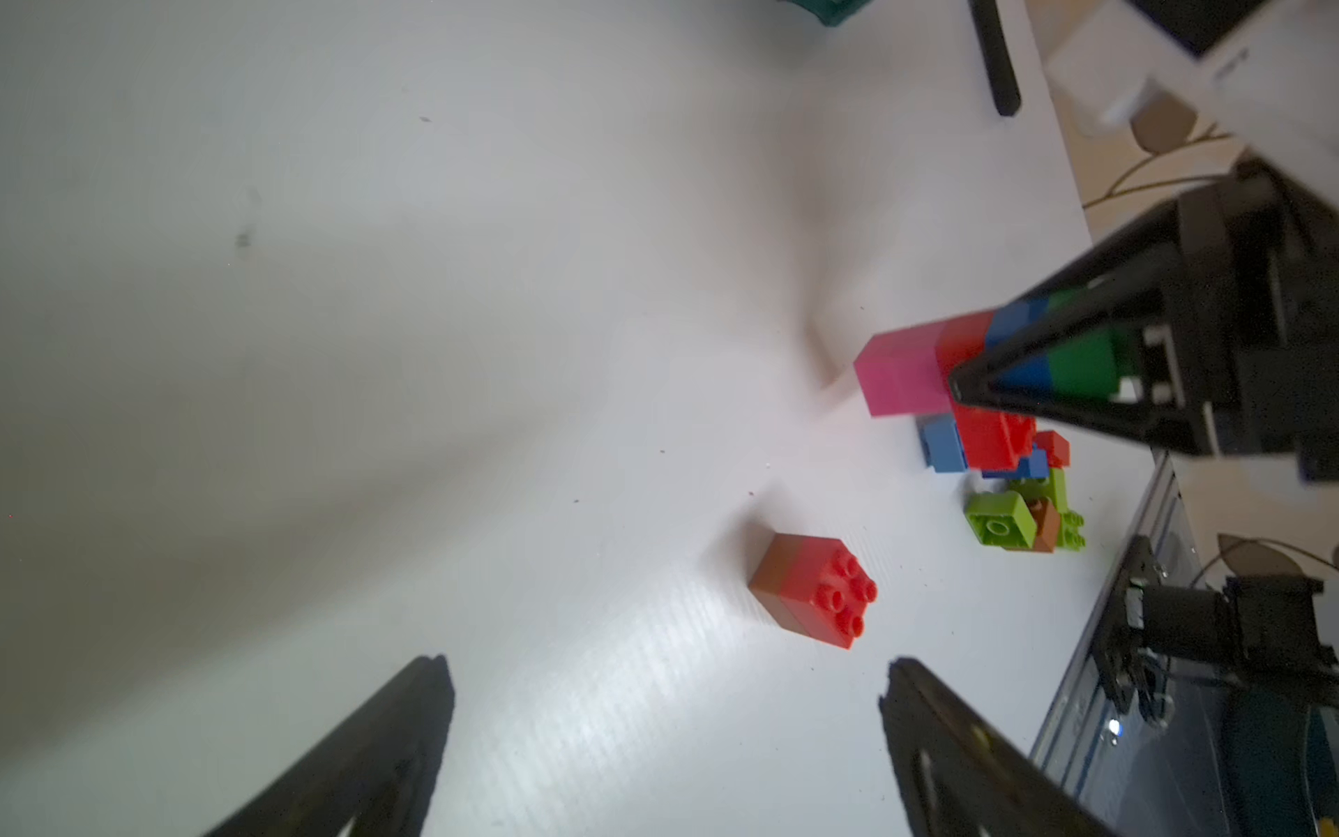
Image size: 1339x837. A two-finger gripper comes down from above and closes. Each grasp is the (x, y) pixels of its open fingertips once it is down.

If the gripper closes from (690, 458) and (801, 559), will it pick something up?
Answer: No

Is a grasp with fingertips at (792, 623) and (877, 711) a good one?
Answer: No

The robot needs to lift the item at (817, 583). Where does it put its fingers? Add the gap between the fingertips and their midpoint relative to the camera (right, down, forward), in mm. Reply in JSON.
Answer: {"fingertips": [[796, 497], [806, 678]], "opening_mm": 78, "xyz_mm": [64, 76, 224]}

